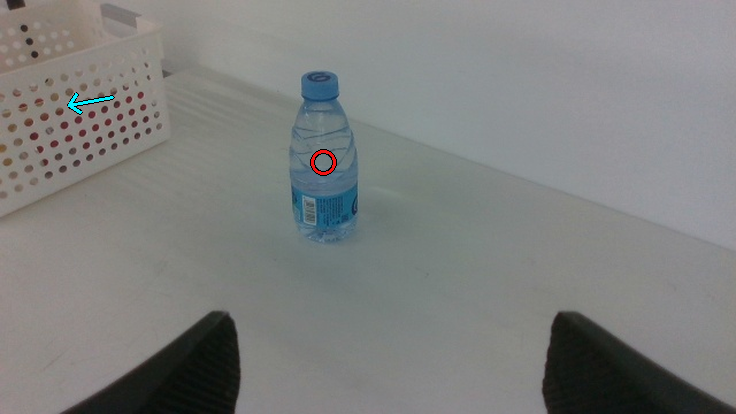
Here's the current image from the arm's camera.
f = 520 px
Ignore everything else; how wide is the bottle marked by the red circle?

6.2 cm

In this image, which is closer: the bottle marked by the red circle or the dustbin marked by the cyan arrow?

the bottle

